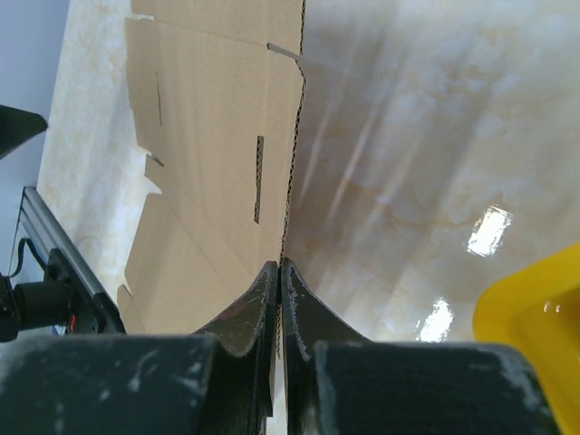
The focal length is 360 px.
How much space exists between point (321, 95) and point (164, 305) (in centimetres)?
23.7

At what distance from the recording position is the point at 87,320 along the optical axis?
1.502ft

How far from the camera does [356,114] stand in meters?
0.23

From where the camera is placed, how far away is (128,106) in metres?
0.42

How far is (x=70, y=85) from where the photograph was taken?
0.54 m

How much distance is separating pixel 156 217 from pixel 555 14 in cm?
33.7

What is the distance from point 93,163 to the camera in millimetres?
481

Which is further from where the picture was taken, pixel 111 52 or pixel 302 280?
pixel 111 52

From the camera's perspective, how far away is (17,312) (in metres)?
0.43

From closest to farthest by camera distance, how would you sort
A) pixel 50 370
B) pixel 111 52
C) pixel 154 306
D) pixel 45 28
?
pixel 50 370
pixel 154 306
pixel 111 52
pixel 45 28

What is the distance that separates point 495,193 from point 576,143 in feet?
0.13

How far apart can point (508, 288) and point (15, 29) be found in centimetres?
74.8

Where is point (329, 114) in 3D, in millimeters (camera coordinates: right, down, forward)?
(27, -72, 242)

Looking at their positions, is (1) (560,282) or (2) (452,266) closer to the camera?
(1) (560,282)

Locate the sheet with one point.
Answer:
(209, 181)

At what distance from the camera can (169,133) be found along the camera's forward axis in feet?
0.99

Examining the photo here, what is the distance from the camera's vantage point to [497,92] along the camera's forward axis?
178 mm

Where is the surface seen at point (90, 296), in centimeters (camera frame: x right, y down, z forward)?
(-26.5, 10.1, 46.8)
